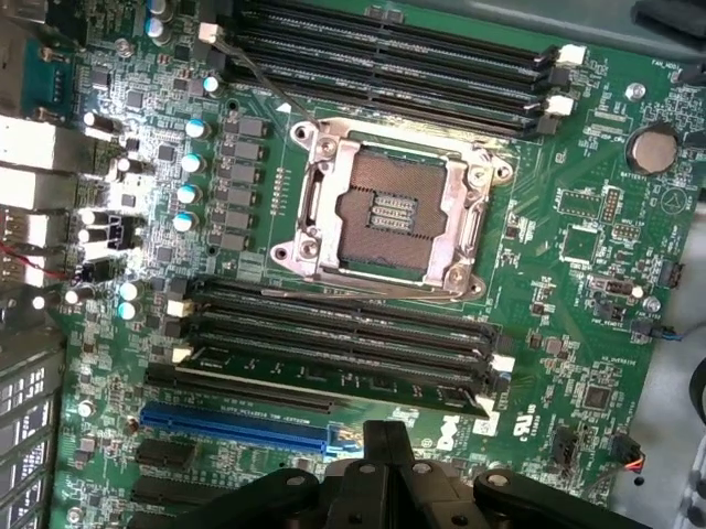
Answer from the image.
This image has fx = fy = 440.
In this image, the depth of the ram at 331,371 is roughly 20.0 cm.
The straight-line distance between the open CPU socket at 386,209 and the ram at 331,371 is 7.9 cm.
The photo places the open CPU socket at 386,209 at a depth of 20.2 cm.
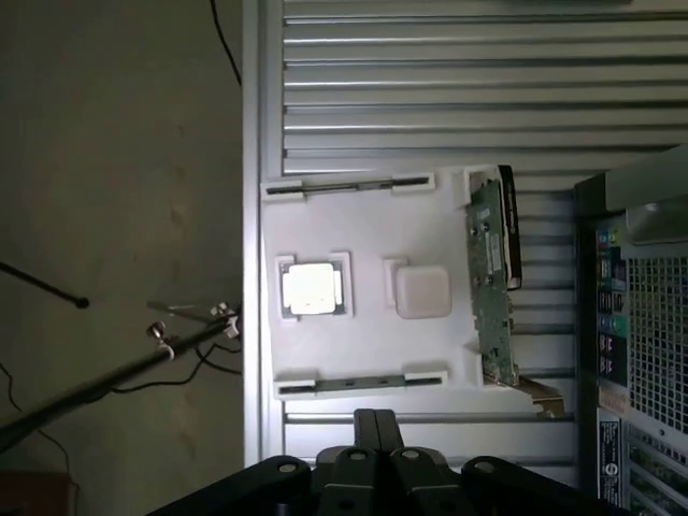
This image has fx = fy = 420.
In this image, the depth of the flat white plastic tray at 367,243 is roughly 37.2 cm.
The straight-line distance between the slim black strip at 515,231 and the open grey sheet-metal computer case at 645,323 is 11.6 cm.
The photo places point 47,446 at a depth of 128.1 cm.
